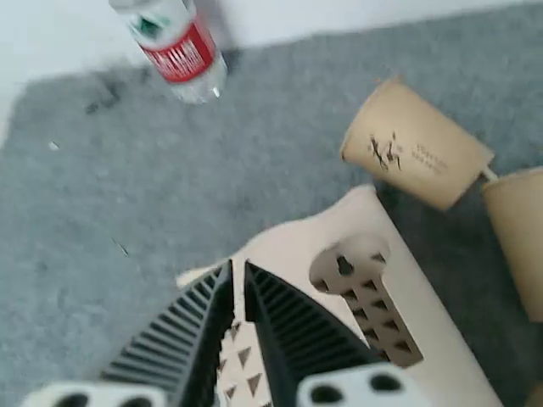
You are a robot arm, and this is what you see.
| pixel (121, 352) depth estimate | 9 centimeters |
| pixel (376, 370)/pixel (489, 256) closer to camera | Pixel (376, 370) |
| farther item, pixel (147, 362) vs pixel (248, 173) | Pixel (248, 173) |
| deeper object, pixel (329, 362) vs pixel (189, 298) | Pixel (189, 298) |
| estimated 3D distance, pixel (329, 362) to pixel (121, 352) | 5 centimeters |
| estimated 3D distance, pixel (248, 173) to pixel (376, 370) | 29 centimeters |
